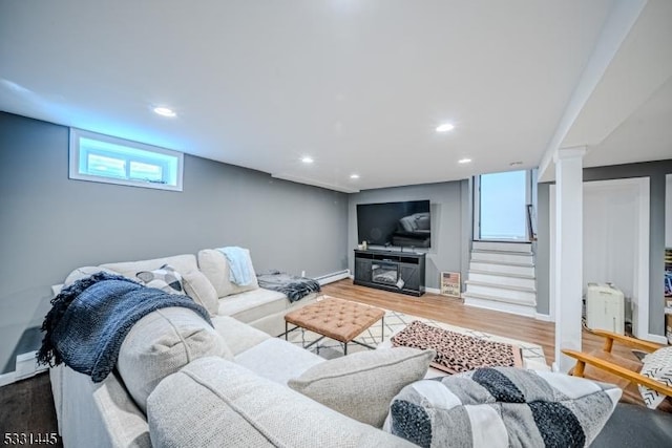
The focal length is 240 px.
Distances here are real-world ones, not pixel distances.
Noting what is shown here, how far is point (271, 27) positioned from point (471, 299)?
15.1 ft

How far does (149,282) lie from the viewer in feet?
6.46

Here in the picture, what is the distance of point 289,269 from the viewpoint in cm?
456

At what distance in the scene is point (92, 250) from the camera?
242 centimetres

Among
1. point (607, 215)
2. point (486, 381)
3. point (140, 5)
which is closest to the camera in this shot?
point (486, 381)

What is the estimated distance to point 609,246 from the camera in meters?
3.48

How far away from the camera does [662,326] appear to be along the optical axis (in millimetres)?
2869

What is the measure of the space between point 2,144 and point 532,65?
3.89 metres

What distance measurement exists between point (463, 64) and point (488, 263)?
4056mm

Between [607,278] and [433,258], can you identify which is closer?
[607,278]

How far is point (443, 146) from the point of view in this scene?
2705 millimetres

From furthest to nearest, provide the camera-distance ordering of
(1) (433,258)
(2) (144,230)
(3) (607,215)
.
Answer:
1. (1) (433,258)
2. (3) (607,215)
3. (2) (144,230)

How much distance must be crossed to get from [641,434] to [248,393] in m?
1.97

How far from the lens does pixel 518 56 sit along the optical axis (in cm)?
127

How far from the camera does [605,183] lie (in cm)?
317

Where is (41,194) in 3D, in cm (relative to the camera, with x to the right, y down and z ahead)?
(-262, -26, 215)

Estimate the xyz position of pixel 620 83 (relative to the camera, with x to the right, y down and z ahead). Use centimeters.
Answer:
(134, -66, 114)

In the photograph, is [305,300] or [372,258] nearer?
[305,300]

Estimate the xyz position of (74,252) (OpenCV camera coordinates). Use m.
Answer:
(-2.51, 0.27, 2.31)

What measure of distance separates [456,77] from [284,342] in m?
2.08

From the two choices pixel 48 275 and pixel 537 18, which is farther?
pixel 48 275

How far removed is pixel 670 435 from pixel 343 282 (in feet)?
15.3

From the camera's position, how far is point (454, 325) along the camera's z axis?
3262 millimetres
